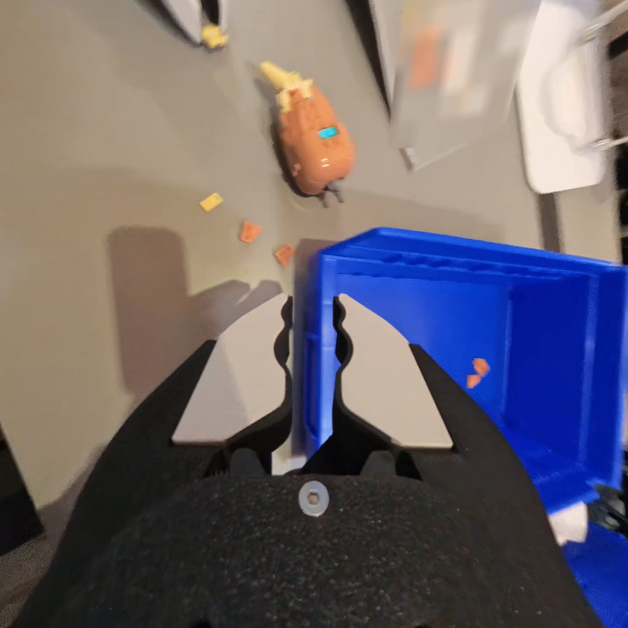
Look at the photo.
Relative to the camera, the surface at (614, 465) sits at a depth of 0.253 metres.
Comparing the surface at (372, 352) and the blue bin @ (476, 322), the more distant object is the blue bin @ (476, 322).
When the surface at (586, 286) and the surface at (486, 419) are compared by distance to the camera, the closer is the surface at (486, 419).
Seen from the camera, the surface at (581, 491) lies at a depth of 0.240 metres.
The camera is separated from the surface at (173, 380) by 0.078 metres.
Seen from the camera, the surface at (206, 219) lies at a depth of 0.209 metres.
